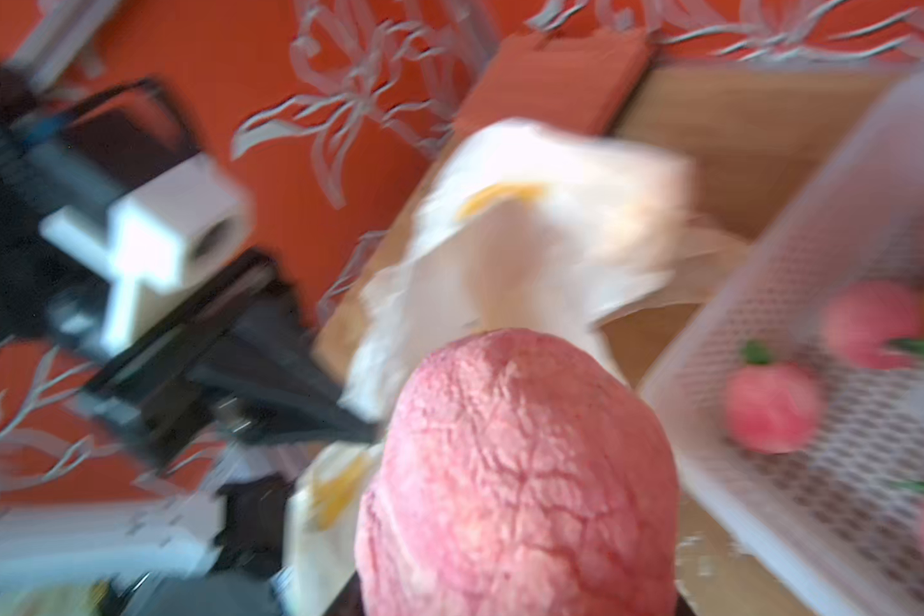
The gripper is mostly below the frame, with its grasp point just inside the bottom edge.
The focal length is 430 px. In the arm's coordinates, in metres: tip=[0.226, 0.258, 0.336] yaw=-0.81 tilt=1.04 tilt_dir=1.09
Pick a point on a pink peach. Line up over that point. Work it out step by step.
Pink peach: at (520, 522)
Spot straight below the gripper: (512, 577)
Offset right in the picture ≈ 0.020 m
Offset up in the picture ≈ 0.006 m
Picture right, in the arm's axes = (cos(yaw), sin(yaw)) = (cos(-0.81), sin(-0.81)) = (0.689, -0.724)
Picture up, in the arm's axes = (-sin(yaw), cos(yaw)) = (0.724, 0.689)
Move = offset right · picture right + offset up · picture up = 0.020 · (0.689, -0.724) + 0.006 · (0.724, 0.689) = (0.018, -0.010) m
New position = tip + move = (0.226, 0.258) + (0.018, -0.010) = (0.244, 0.248) m
Length of the move = √(0.018² + (-0.010)²) = 0.021 m
Already lined up (within 0.02 m)? 0.021 ≥ 0.02, so no
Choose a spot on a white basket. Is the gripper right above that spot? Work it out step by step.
White basket: at (890, 423)
Spot straight below the gripper: (512, 577)
Offset right in the picture ≈ 0.150 m
Offset up in the picture ≈ 0.099 m
Picture right, in the arm's axes = (cos(yaw), sin(yaw)) = (cos(-0.81), sin(-0.81)) = (0.689, -0.724)
Picture up, in the arm's axes = (-sin(yaw), cos(yaw)) = (0.724, 0.689)
Move = offset right · picture right + offset up · picture up = 0.150 · (0.689, -0.724) + 0.099 · (0.724, 0.689) = (0.175, -0.040) m
New position = tip + move = (0.226, 0.258) + (0.175, -0.040) = (0.401, 0.218) m
Length of the move = √(0.175² + (-0.040)²) = 0.180 m
Lined up (within 0.02 m)? 0.180 ≥ 0.02, so no
